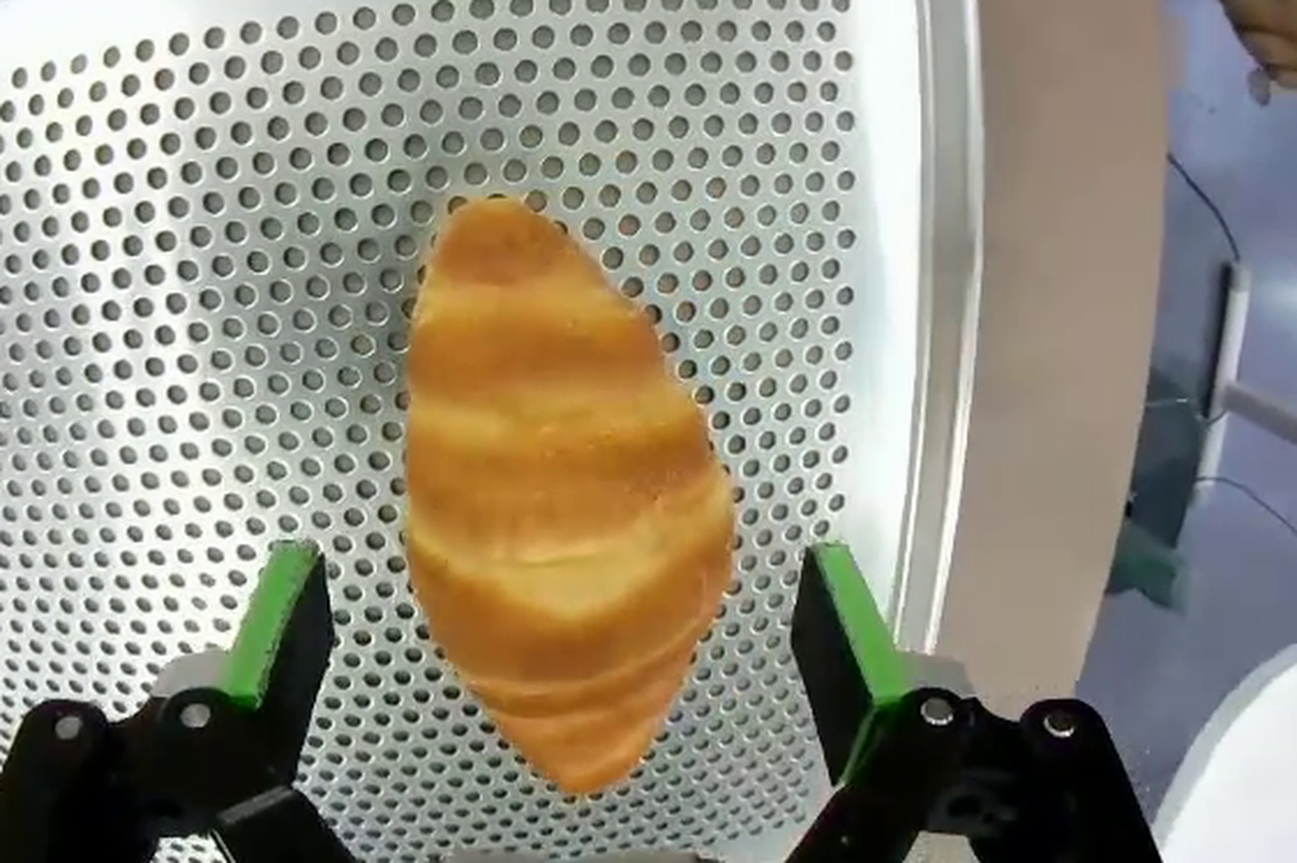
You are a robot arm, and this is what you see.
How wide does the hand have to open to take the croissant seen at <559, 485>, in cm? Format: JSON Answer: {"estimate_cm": 6.5}
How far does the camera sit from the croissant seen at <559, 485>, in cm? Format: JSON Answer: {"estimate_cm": 14.7}
